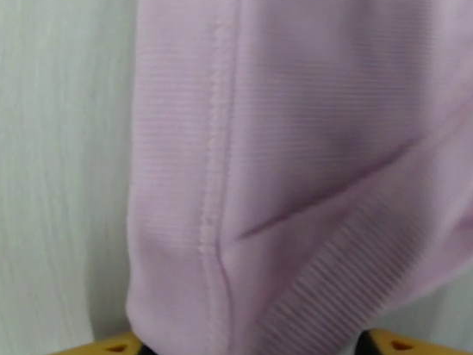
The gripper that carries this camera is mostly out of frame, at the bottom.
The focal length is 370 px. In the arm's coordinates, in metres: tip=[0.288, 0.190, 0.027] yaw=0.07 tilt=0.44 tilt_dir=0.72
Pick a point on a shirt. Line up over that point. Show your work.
Shirt: pixel (327, 146)
Going straight down, the gripper lands at: (272, 351)
Gap right in the image ≈ 0.023 m
Gap up in the image ≈ 0.053 m
Image right, in the arm's axes = (cos(yaw), sin(yaw)) = (cos(0.07), sin(0.07)) = (0.998, 0.070)
Image up, in the arm's axes = (-sin(yaw), cos(yaw)) = (-0.070, 0.998)
Move = gap right × image right + gap up × image up = 0.023 × (0.998, 0.070) + 0.053 × (-0.070, 0.998) = (0.019, 0.055) m
Goal = tip + move = (0.288, 0.190) + (0.019, 0.055) = (0.307, 0.245) m
Distance to move = √(0.019² + 0.055²) = 0.058 m
Lined up before the move (within 0.02 m)? 0.058 ≥ 0.02, so no
